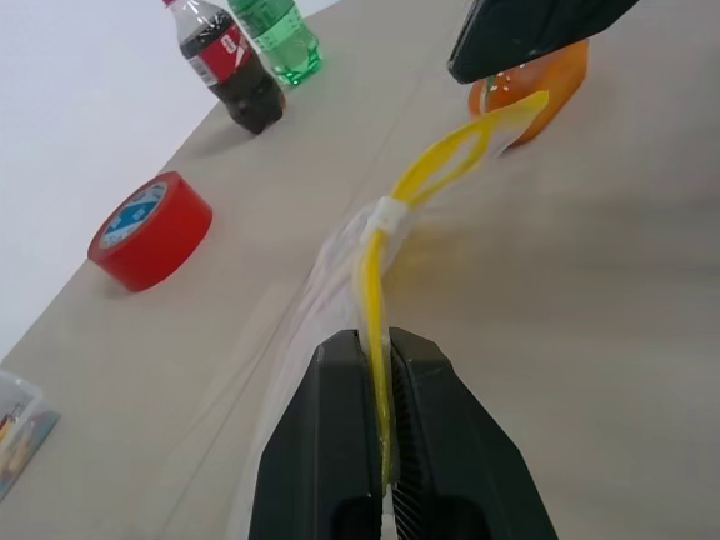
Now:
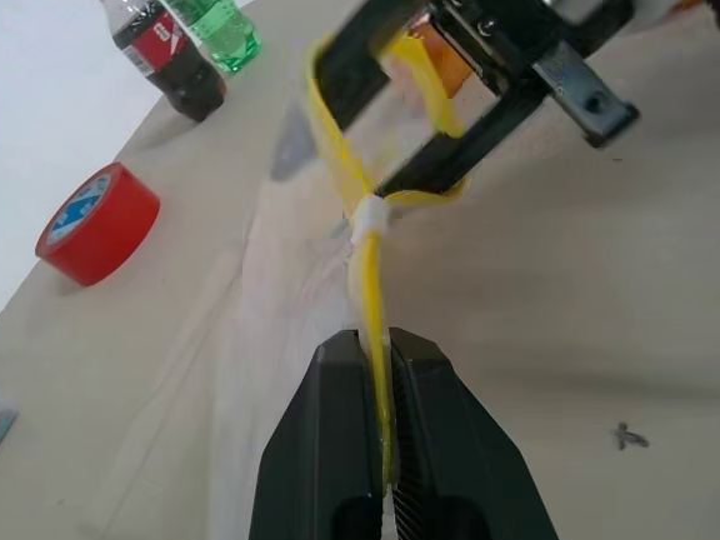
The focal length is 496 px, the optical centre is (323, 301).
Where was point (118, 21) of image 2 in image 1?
[186, 31]
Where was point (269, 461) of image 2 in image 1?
on the gripper
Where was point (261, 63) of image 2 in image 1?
[323, 78]
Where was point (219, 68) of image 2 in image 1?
[279, 80]
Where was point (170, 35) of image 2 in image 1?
[236, 48]
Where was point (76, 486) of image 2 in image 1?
[117, 502]
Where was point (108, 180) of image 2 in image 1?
[164, 188]
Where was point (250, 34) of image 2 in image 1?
[314, 49]
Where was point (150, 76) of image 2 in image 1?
[213, 87]
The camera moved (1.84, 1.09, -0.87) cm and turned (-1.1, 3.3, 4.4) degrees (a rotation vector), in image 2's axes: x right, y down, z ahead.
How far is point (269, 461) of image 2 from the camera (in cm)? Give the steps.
Same point in image 1: it moves with the camera, so can't triangulate
Depth by eye: about 6.6 cm
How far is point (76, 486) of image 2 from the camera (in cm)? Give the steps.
Same point in image 1: (117, 502)
Lens distortion: small
Corrected for the turn = (117, 502) rotated by (1.1, -3.3, -4.4) degrees = (101, 512)
Parallax in y = 512 - 486 = 26 px
Pixels from centre = 512 - 301 = 211 px
Depth = (focal length * move down - pixels from centre * move ahead) / parallax = (496 * 1.09 - 211 * (-0.87)) / 26 = (540.64 - (-183.57)) / 26 = 724.21 / 26 = 27.9 cm
